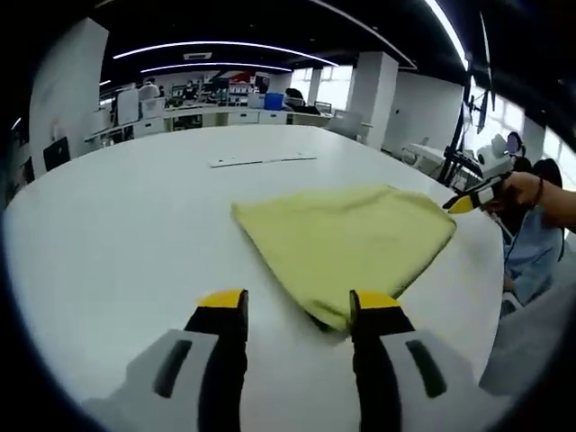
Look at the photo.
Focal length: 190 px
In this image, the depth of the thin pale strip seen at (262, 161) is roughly 17.5 inches.
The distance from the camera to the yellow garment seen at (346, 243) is 9.0 inches.
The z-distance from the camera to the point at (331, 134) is 38.3 inches.
